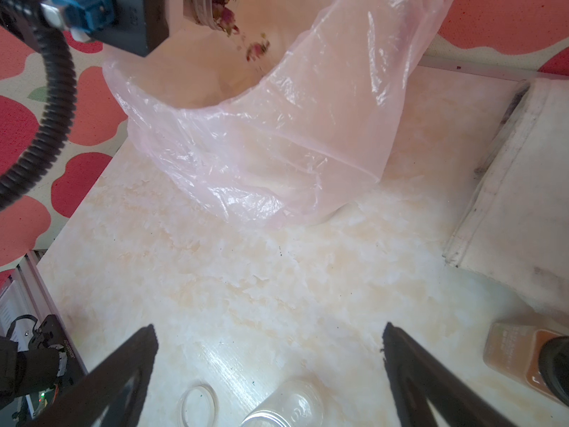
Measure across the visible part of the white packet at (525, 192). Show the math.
Actual size ~ 18.6 cm
Edges: (525, 94), (525, 301)
Size in the image = 301 - 94 = 207 px
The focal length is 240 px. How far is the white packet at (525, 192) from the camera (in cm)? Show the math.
Distance = focal length * actual size / size in the image = 240 * 18.6 / 207 = 21.6 cm
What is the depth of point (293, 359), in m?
0.310
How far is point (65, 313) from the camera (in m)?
0.486
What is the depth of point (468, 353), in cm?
25.4
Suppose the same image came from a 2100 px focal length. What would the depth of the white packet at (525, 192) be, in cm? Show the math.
Distance = focal length * actual size / size in the image = 2100 * 18.6 / 207 = 188.7 cm
